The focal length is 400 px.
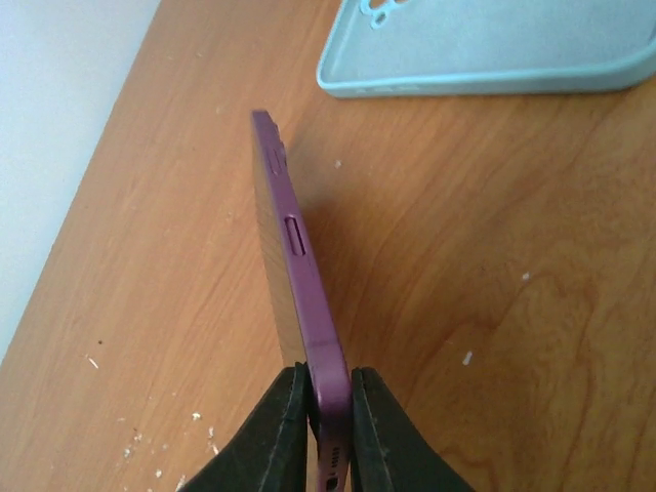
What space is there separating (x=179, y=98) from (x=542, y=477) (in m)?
0.377

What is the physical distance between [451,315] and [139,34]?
555 mm

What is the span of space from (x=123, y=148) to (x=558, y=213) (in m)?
0.441

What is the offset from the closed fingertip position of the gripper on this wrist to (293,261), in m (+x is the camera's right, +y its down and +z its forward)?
(-0.009, -0.031, 0.006)

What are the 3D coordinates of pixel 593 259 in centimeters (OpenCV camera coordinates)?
(7.8, 0.4, 11.4)

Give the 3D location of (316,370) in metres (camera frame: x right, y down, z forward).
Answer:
(-0.002, 0.025, 0.080)

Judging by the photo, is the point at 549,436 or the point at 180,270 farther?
the point at 180,270

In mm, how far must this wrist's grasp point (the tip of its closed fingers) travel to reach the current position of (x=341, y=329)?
74

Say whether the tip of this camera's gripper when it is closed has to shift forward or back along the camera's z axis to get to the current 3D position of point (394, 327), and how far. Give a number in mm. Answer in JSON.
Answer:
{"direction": "forward", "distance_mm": 57}

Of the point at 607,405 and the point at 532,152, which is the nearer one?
the point at 607,405

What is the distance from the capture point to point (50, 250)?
52.7 cm

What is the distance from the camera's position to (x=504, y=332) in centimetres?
12.5

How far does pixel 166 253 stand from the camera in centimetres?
29.7

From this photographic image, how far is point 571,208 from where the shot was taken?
4.80 inches

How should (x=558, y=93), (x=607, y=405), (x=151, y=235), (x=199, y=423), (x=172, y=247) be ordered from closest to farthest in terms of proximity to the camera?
(x=607, y=405), (x=558, y=93), (x=199, y=423), (x=172, y=247), (x=151, y=235)

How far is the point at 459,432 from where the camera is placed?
0.413ft

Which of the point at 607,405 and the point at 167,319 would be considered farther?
the point at 167,319

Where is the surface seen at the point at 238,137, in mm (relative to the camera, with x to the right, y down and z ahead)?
(-59, -74, 273)

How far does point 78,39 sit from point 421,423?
1.850 ft

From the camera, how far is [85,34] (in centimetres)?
47.7

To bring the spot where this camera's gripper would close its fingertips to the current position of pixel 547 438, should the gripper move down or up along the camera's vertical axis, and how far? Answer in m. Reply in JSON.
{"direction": "down", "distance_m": 0.018}

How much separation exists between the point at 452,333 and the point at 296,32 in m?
0.219

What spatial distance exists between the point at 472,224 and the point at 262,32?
23.4cm

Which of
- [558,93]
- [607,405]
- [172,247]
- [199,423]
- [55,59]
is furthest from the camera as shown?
[55,59]

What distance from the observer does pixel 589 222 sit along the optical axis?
0.386ft

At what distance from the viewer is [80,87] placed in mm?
492

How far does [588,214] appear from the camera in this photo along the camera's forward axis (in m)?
0.118
